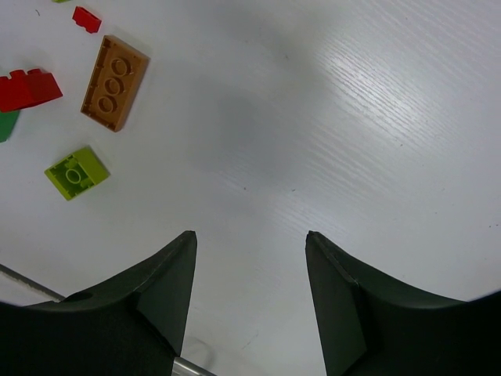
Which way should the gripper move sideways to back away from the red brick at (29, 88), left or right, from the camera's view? right
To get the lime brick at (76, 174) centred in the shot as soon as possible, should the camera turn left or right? left
